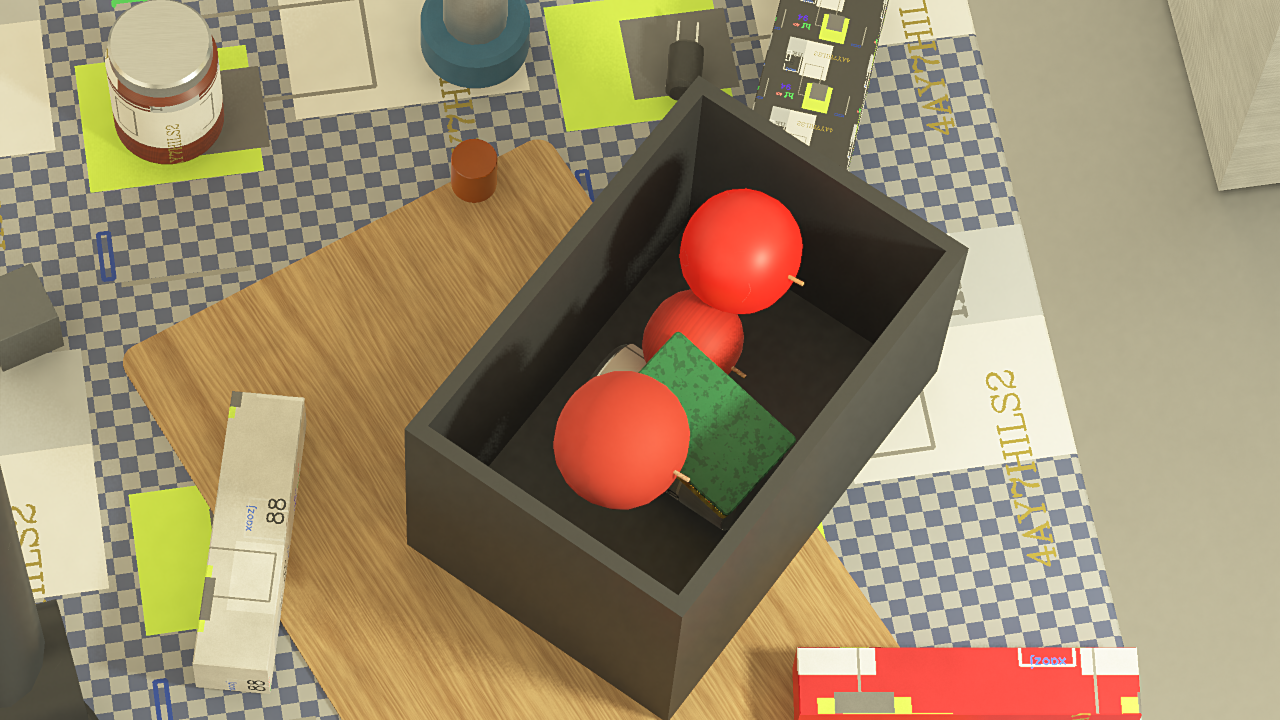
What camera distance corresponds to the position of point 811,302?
2.524 meters

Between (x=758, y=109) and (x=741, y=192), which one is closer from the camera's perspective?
(x=741, y=192)

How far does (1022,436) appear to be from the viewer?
2.497 meters

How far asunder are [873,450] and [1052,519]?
12.1 cm

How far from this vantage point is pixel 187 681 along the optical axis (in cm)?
239.8

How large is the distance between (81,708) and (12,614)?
99mm

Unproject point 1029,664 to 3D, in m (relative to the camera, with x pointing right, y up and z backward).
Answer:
(0.238, -0.186, -2.385)

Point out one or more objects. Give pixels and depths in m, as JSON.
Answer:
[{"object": "plug", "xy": [683, 65], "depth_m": 2.578}]

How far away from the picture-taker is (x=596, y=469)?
227.0cm

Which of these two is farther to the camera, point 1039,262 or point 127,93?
point 1039,262

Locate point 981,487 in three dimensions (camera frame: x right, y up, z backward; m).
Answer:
(0.217, -0.081, -2.480)

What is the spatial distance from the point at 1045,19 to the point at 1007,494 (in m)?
1.164

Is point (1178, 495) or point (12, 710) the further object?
point (1178, 495)

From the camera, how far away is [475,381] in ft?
7.628

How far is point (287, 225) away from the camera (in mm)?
2540

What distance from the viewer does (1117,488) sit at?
335.9 centimetres

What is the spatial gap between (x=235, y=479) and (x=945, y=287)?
1.486 feet

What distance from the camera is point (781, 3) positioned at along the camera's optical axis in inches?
100.50
